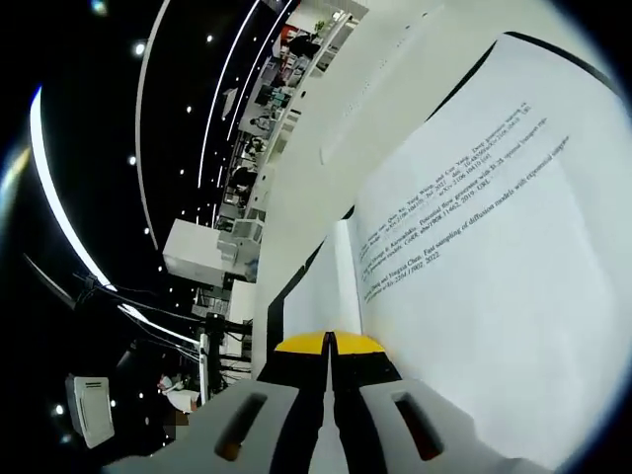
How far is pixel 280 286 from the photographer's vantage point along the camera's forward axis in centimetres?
32.9

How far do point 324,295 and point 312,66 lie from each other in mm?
2311

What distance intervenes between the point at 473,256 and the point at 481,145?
0.161 ft

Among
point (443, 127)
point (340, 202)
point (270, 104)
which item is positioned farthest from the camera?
point (270, 104)

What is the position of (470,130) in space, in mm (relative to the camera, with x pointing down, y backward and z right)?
(-52, -70, 69)

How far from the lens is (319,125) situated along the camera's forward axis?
0.381m

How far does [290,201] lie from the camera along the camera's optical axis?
41.6 centimetres

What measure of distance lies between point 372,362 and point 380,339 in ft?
0.063

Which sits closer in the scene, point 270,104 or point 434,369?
point 434,369

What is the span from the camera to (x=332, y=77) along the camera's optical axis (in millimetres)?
433

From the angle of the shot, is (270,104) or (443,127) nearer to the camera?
(443,127)

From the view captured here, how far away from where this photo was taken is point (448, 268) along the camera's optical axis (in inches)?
2.79

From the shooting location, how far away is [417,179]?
97 mm

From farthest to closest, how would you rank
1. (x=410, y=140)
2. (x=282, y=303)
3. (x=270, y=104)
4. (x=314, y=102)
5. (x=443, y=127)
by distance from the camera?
(x=270, y=104) > (x=314, y=102) > (x=282, y=303) > (x=410, y=140) > (x=443, y=127)

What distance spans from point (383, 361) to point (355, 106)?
280mm

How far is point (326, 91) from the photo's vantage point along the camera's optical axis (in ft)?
1.432

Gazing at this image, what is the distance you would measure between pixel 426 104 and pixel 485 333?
0.144 m

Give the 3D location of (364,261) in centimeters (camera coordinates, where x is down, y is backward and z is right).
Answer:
(1.2, -12.0, 2.4)

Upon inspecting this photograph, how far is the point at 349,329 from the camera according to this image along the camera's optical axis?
120 mm

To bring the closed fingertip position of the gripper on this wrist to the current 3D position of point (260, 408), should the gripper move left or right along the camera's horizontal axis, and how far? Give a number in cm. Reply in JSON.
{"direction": "left", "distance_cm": 2.4}

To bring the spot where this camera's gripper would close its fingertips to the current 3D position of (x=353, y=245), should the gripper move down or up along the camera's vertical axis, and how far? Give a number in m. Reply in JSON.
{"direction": "up", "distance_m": 0.059}

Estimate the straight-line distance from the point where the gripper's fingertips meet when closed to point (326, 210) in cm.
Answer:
14.2

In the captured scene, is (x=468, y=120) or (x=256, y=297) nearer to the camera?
(x=468, y=120)

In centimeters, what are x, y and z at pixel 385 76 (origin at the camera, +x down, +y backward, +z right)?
(-18.7, -17.4, 6.9)

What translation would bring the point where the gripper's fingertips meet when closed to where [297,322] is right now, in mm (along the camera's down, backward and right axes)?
(28, -93, -34)

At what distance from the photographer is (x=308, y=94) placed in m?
1.683

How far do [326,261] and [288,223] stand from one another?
0.720 feet
